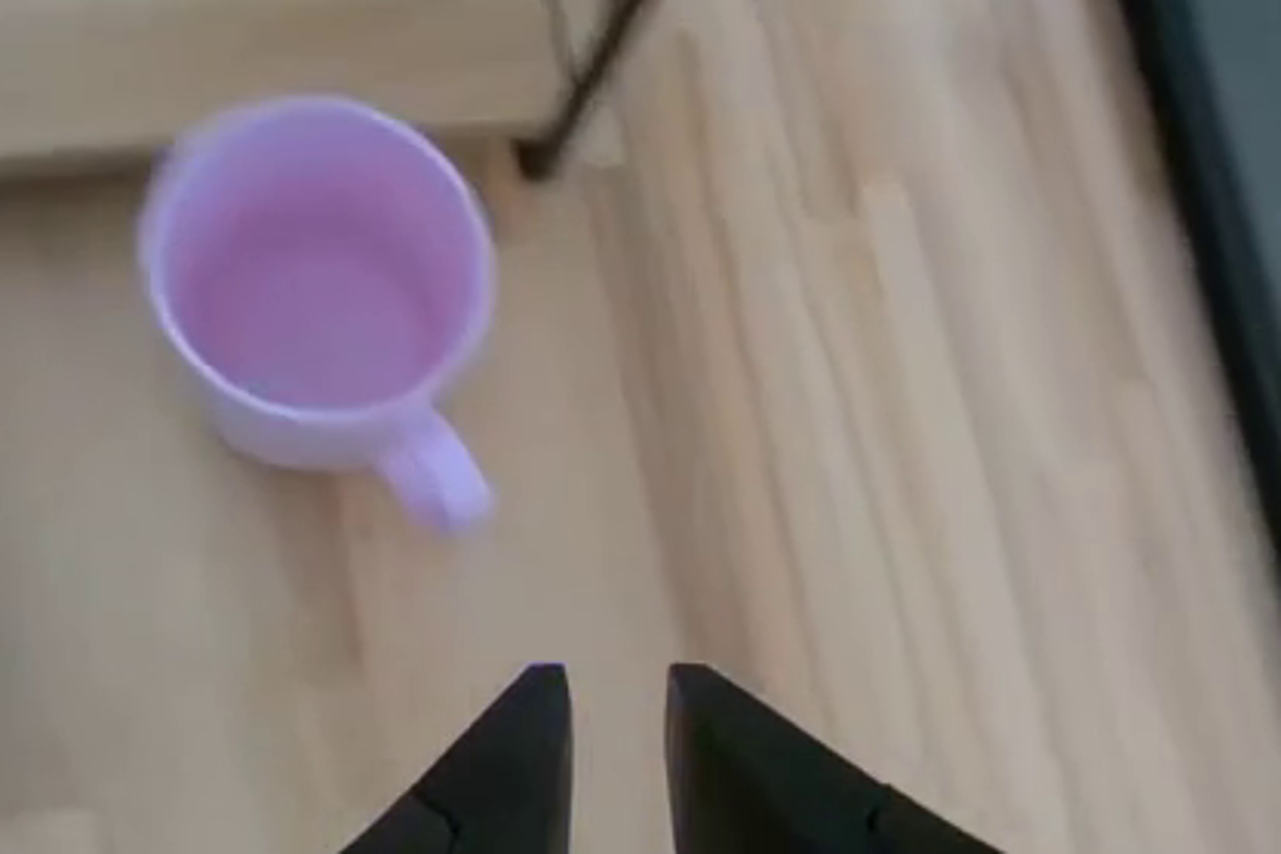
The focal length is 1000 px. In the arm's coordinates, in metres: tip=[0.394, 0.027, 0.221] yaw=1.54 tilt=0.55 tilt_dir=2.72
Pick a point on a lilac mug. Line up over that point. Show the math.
Lilac mug: at (314, 228)
Spot straight below the gripper: (409, 685)
Offset right in the picture ≈ -0.036 m
Offset up in the picture ≈ 0.141 m
Picture right, in the arm's axes = (cos(yaw), sin(yaw)) = (cos(1.54), sin(1.54)) = (0.031, 1.000)
Picture up, in the arm's axes = (-sin(yaw), cos(yaw)) = (-1.000, 0.031)
Move = offset right * picture right + offset up * picture up = -0.036 * (0.031, 1.000) + 0.141 * (-1.000, 0.031) = (-0.142, -0.032) m
New position = tip + move = (0.394, 0.027) + (-0.142, -0.032) = (0.252, -0.005) m
Distance to move = sqrt((-0.142)^2 + (-0.032)^2) = 0.146 m
Lined up before the move (within 0.02 m)? 0.146 >= 0.02, so no
